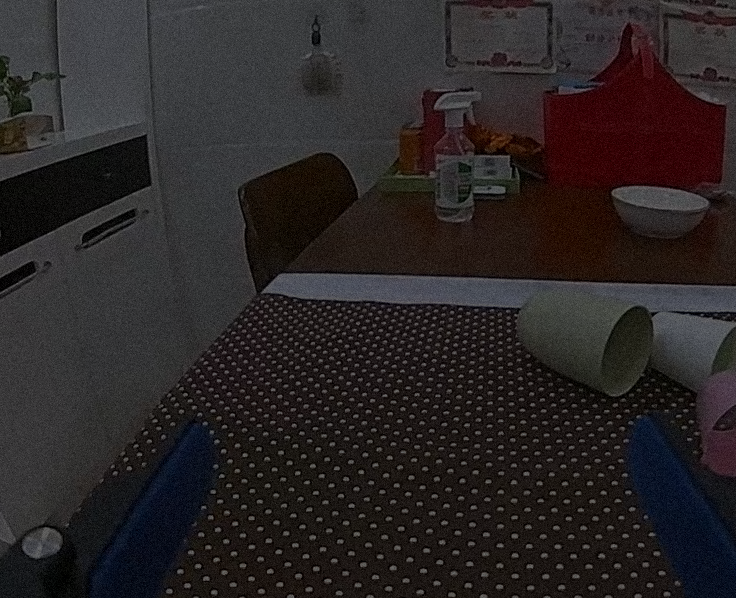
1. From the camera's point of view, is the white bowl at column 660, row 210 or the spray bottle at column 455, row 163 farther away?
The spray bottle.
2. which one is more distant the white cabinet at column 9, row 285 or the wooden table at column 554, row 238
The white cabinet.
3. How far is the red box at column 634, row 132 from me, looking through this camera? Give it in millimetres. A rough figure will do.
1130 millimetres.
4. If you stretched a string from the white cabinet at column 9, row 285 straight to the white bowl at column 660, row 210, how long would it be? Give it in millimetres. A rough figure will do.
1264 millimetres.
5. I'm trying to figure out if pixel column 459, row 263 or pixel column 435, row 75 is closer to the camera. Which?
Pixel column 459, row 263.
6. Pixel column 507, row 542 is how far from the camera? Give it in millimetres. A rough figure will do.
323 millimetres.
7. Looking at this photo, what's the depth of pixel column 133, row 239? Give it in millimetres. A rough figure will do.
1550 millimetres.
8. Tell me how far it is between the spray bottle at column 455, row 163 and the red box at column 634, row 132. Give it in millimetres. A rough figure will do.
493 millimetres.
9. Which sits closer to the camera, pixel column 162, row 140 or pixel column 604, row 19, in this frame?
Pixel column 604, row 19.
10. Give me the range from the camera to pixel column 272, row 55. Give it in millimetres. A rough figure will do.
1437 millimetres.
